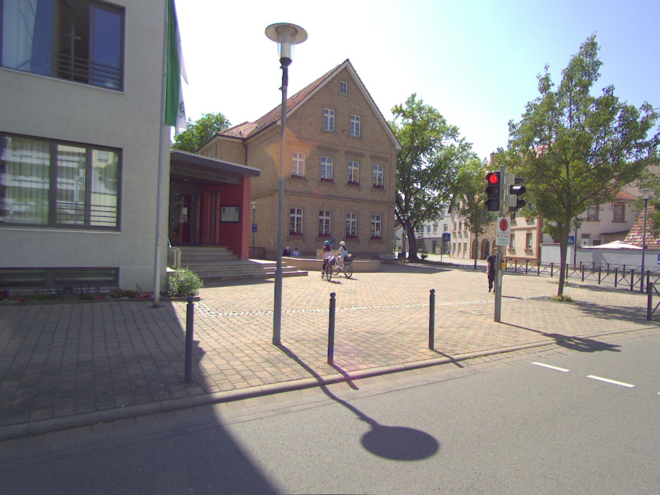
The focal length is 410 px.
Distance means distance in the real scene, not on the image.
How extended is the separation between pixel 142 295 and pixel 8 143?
4497mm

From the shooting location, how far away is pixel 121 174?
988cm

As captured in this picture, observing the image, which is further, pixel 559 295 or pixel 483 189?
pixel 559 295

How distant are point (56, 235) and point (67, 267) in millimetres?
754

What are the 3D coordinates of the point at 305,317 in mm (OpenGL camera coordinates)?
(-472, -1316, -7952)

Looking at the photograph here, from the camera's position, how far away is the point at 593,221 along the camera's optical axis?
4359cm

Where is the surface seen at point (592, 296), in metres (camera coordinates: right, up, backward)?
(9.15, -1.64, -14.10)

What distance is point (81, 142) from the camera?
9574 mm

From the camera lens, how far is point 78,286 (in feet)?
28.8

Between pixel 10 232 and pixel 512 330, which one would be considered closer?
pixel 512 330

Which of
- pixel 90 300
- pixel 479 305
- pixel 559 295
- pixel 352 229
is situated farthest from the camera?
pixel 352 229

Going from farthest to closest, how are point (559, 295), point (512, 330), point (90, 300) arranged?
point (559, 295)
point (90, 300)
point (512, 330)

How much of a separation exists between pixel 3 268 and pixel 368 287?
9.57 meters

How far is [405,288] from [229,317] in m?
7.47

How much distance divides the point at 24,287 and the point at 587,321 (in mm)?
12495

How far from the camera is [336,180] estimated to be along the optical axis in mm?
32512

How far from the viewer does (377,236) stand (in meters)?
34.7

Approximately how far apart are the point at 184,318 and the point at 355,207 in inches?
1061

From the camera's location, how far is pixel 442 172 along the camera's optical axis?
4559 centimetres

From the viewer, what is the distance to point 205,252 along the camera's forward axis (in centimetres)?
1706

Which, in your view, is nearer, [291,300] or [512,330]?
[512,330]

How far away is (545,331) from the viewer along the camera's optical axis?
7.65 metres

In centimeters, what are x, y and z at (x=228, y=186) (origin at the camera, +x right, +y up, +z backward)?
(-448, 260, -1803)
